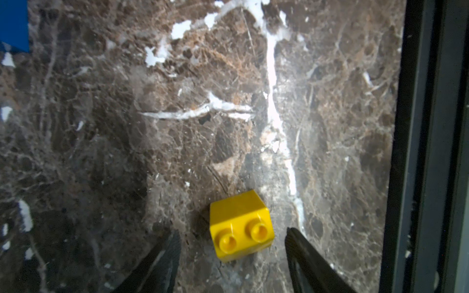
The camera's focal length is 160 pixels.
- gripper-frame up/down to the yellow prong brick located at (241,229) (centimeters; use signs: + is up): 1.3
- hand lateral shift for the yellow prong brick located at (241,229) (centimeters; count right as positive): 0.6
